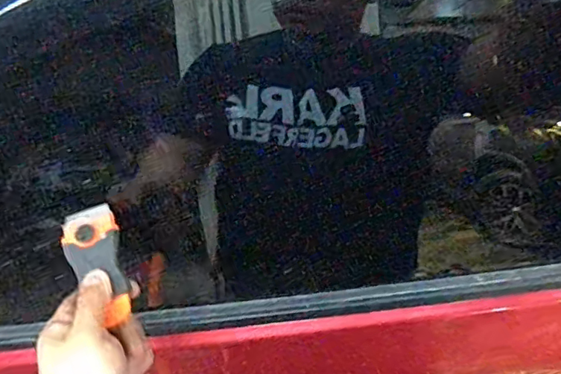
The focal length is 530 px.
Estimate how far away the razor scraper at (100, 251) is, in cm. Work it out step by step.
Endpoints: (80, 211), (120, 325)
Actual size ≈ 9.7 cm
Apparent size = sqrt((120 - 80)^2 + (325 - 211)^2) = 121 px
Distance = focal length * actual size / apparent size = 530 * 9.7 / 121 = 42.5 cm
